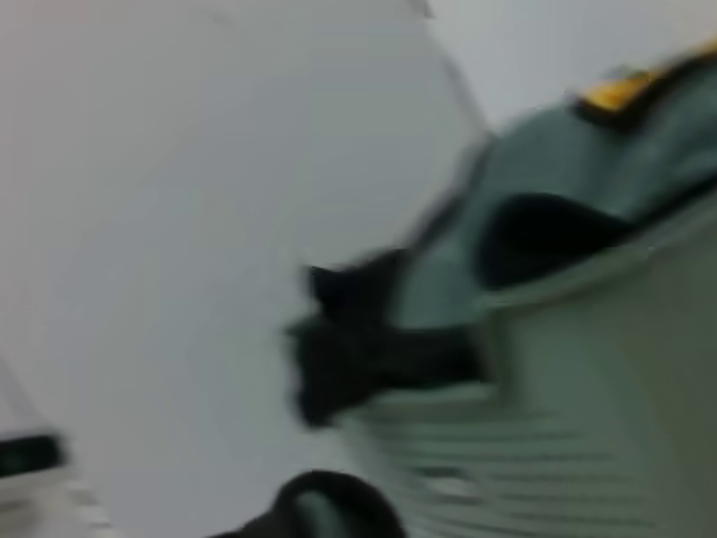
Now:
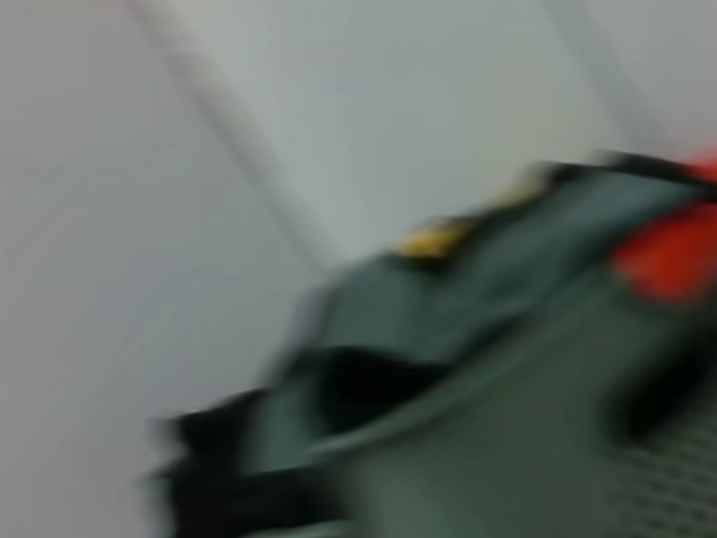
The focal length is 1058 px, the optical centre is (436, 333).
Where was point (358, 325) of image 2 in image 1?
[512, 177]
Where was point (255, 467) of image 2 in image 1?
[397, 323]
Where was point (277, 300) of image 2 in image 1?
[408, 157]
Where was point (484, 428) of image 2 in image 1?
[673, 286]
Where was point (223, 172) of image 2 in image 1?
[357, 18]
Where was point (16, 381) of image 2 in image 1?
[149, 229]
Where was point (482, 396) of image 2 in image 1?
[674, 251]
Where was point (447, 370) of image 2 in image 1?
[630, 222]
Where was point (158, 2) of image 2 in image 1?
out of view
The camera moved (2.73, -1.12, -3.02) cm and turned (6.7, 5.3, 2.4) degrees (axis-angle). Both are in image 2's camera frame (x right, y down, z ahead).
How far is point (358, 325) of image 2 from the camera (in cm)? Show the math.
In image 1: (512, 177)
Lens distortion: small
With the camera's turn undone = (512, 177) rotated by (-6.7, -5.3, -2.4) degrees = (410, 301)
Disparity in x = 410 - 358 = 52 px
Pixels from centre = 410 - 436 = -26 px
Depth = (focal length * move right - pixels from centre * move ahead) / disparity = (1058 * 2.73 - (-26) * (-3.02)) / 52 = (2888.34 - 78.52) / 52 = 2809.82 / 52 = 54.0 cm
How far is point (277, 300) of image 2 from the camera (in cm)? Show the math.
In image 1: (408, 157)
Lens distortion: small
With the camera's turn undone = (408, 157) rotated by (-6.7, -5.3, -2.4) degrees = (306, 285)
Disparity in x = 306 - 277 = 29 px
Pixels from centre = 306 - 436 = -130 px
Depth = (focal length * move right - pixels from centre * move ahead) / disparity = (1058 * 2.73 - (-130) * (-3.02)) / 29 = (2888.34 - 392.6) / 29 = 2495.74 / 29 = 86.1 cm
